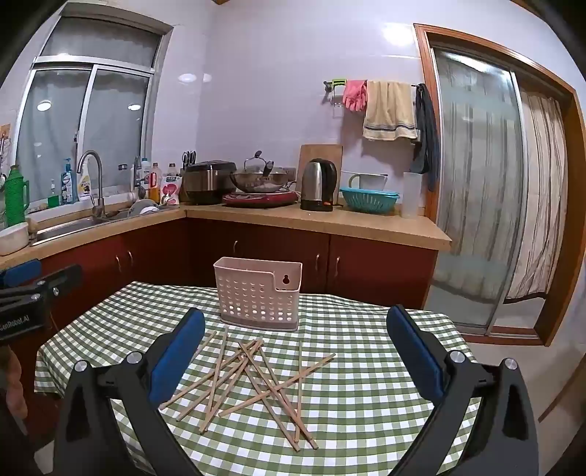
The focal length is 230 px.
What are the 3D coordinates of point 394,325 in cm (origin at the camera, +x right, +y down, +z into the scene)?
(5.1, 4.0, 10.3)

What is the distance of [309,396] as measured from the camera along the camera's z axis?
30.9cm

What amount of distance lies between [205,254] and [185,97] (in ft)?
4.441

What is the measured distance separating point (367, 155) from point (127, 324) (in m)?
1.302

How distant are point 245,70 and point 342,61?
2.422 ft

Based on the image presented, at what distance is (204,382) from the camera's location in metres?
0.316

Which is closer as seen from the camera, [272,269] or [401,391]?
[401,391]

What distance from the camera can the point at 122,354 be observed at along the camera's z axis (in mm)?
326

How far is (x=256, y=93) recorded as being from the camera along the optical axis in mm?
1297

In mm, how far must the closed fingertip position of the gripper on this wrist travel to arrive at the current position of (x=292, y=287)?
373

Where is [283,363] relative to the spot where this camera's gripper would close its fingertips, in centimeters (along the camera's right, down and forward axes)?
(-2.3, 18.3, 25.5)

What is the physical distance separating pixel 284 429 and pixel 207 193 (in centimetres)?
111.9

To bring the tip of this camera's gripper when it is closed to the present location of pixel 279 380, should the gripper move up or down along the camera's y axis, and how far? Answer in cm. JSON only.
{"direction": "down", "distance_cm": 19.6}

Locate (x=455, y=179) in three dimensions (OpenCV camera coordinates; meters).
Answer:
(1.063, -0.444, 1.164)

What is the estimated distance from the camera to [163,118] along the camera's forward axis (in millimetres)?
1250

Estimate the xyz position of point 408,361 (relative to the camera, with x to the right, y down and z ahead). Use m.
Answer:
(0.052, 0.052, 0.084)

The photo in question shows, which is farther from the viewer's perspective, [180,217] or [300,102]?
[300,102]

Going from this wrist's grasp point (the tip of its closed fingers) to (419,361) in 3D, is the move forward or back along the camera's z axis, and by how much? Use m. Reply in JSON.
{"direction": "back", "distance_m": 0.055}

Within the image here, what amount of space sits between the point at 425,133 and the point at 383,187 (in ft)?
1.260

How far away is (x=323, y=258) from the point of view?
792 millimetres

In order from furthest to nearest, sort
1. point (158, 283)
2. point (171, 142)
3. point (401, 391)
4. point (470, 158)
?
point (171, 142)
point (470, 158)
point (158, 283)
point (401, 391)

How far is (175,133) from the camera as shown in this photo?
1.395 metres

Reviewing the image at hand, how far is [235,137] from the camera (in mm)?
1447

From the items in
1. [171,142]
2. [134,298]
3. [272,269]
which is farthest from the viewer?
[171,142]

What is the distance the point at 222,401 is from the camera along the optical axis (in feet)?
0.926

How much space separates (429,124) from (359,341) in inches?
42.03

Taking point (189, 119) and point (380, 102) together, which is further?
point (189, 119)
